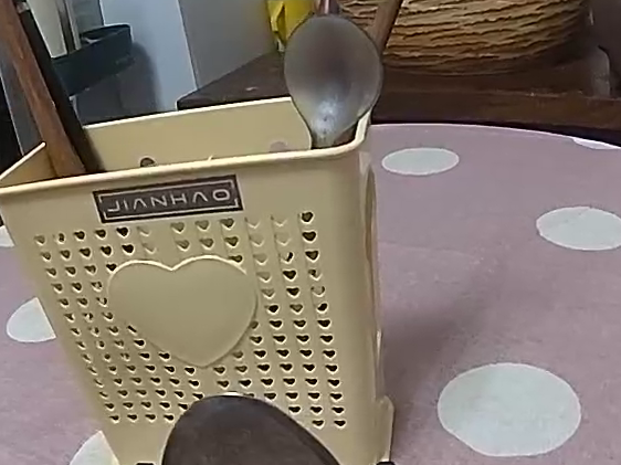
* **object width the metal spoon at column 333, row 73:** 3.4 centimetres.
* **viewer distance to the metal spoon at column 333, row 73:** 21.9 centimetres.
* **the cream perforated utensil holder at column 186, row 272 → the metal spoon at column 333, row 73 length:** 8.6 centimetres.
